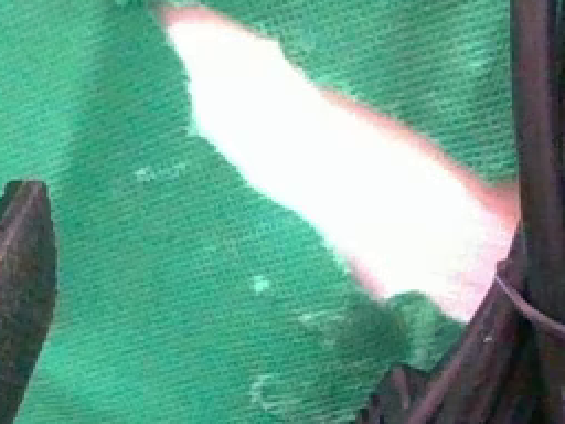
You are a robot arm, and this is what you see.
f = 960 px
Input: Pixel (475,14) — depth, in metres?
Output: 0.133 metres
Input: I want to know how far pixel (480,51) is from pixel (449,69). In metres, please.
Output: 0.005 metres
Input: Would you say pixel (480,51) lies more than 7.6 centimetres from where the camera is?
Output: yes
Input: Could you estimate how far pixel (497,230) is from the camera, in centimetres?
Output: 14.5 centimetres
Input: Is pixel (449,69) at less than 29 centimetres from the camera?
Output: yes
